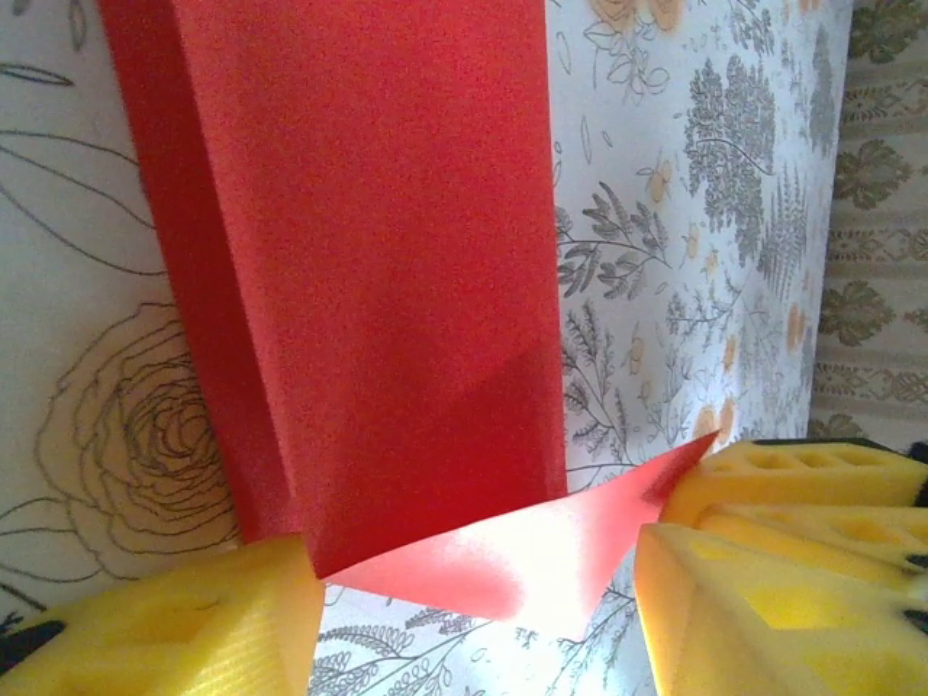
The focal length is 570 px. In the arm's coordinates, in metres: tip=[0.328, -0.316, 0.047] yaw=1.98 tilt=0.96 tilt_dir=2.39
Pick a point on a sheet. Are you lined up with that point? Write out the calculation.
Sheet: at (693, 109)
Spot straight below the gripper: (416, 533)
Gap right in the picture ≈ 0.176 m
Gap up in the picture ≈ 0.113 m
Picture right, in the arm's axes = (cos(yaw), sin(yaw)) = (cos(1.98), sin(1.98)) = (-0.398, 0.917)
Picture up, in the arm's axes = (-sin(yaw), cos(yaw)) = (-0.917, -0.398)
Move = gap right * picture right + gap up * picture up = 0.176 * (-0.398, 0.917) + 0.113 * (-0.917, -0.398) = (-0.174, 0.116) m
New position = tip + move = (0.328, -0.316) + (-0.174, 0.116) = (0.154, -0.200) m
Distance to move = sqrt((-0.174)^2 + 0.116^2) = 0.209 m
Lined up (within 0.02 m)? 0.209 >= 0.02, so no
